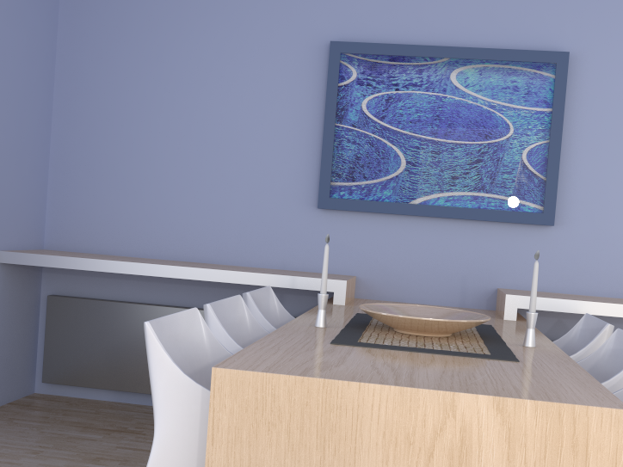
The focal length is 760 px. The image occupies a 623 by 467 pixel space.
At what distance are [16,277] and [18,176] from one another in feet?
1.79

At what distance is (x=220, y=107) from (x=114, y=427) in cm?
181

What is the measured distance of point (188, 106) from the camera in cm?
433

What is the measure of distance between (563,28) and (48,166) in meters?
2.95

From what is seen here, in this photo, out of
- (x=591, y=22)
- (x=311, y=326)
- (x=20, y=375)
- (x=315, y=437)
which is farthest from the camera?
(x=20, y=375)

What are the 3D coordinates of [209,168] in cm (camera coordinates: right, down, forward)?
(-57, -36, 431)

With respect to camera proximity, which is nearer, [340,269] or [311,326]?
[311,326]

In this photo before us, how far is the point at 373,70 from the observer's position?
13.5 ft

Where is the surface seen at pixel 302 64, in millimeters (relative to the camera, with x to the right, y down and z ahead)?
(-48, -931, 4235)

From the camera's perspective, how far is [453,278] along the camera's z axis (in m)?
4.10

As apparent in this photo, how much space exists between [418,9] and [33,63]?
211 cm

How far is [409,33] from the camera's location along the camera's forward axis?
4.14 m

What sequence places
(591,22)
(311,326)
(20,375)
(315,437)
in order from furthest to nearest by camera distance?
(20,375)
(591,22)
(311,326)
(315,437)

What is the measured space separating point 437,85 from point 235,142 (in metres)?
1.15

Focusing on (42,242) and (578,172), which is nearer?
(578,172)

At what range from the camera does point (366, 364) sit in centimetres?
209

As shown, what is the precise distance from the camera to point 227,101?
4.30 metres

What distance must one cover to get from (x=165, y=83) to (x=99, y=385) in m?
1.75

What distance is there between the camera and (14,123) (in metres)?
4.08

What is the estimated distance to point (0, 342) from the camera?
13.4 ft

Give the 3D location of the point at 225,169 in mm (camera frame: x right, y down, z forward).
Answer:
(-483, -355, 4298)

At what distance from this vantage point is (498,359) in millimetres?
2337

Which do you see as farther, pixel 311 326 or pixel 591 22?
pixel 591 22
